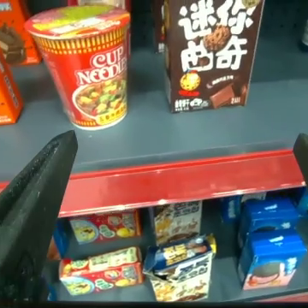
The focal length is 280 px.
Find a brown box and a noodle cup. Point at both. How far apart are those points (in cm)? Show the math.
Brown box: pixel (210, 51), depth ≈ 28.2 cm
Noodle cup: pixel (91, 64), depth ≈ 24.0 cm
Gap in the image plane ≈ 11.3 cm
Depth gap = 28.2 − 24.0 = 4.2 cm
Distance = √(gap in the image plane² + depth gap²) = √(11.3² + 4.2²) = 12.1 cm
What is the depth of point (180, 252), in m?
0.47
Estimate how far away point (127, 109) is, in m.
0.33
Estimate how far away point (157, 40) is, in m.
0.43
